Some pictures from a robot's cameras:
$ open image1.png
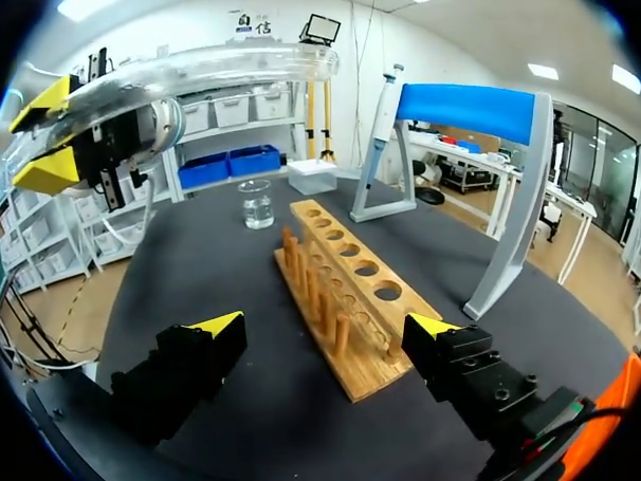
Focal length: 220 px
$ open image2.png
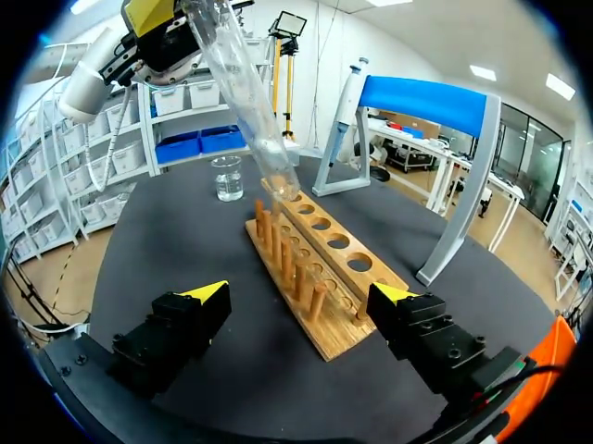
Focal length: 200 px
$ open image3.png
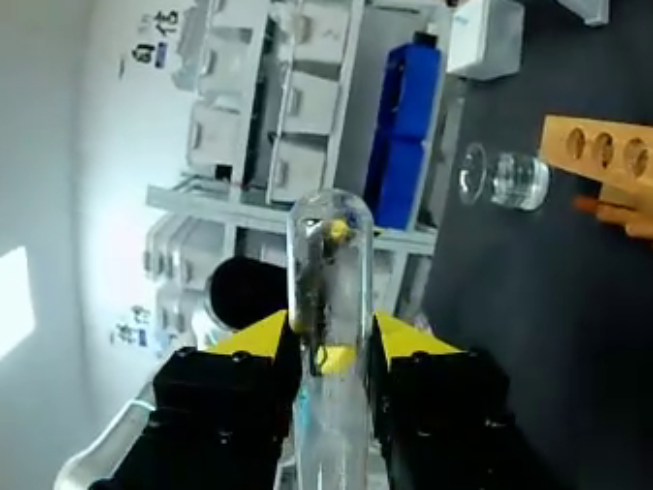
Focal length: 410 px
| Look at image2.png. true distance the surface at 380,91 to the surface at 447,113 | 0.132 meters |
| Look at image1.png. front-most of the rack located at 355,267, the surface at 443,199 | the rack located at 355,267 |
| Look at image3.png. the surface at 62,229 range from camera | 2.412 meters |
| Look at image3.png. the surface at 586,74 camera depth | 0.312 meters |
